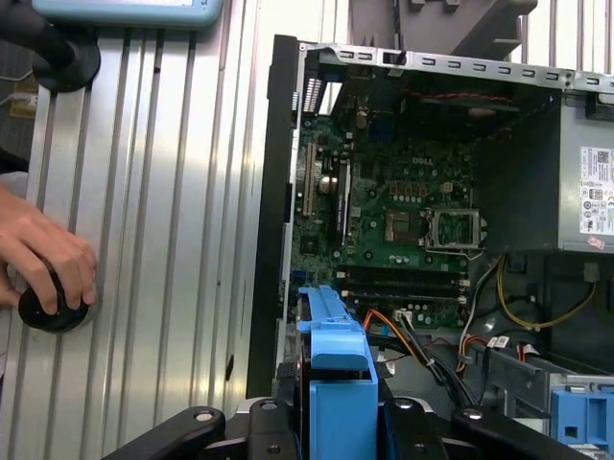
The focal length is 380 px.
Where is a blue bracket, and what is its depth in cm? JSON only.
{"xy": [342, 402], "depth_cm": 11.6}
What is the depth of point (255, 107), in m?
0.48
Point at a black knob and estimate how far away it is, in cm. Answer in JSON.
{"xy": [59, 323], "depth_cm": 40.0}
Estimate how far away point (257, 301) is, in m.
0.29
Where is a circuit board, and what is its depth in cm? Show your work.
Location: (366, 194)
Edges: (373, 306), (388, 141)
Span in the image = √((388 − 373)² + (306 − 141)²) = 166 px
Physical span ≈ 20.1 cm
Depth = focal length × physical span / span in the image = 380 × 20.1 / 166 = 46.0 cm
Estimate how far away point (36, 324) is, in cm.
39.1
